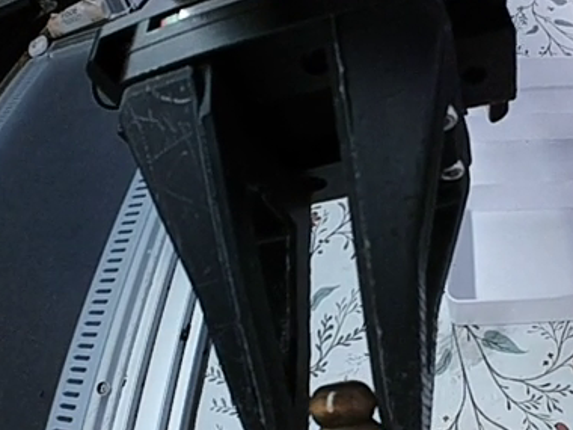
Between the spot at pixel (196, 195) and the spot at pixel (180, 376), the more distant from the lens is the spot at pixel (180, 376).
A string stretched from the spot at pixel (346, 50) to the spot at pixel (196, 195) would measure 3.8 centimeters.
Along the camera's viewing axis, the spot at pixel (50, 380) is 39.9 centimeters out.
